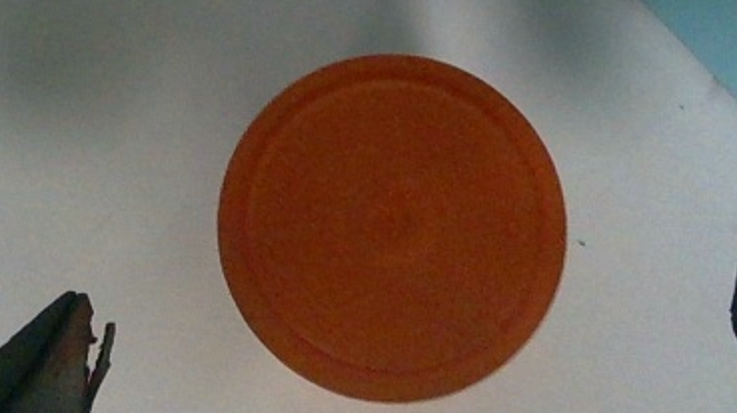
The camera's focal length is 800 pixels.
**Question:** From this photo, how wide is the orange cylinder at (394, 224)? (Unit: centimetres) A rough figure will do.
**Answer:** 5 cm

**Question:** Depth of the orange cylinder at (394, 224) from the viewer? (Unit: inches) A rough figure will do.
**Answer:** 4 in

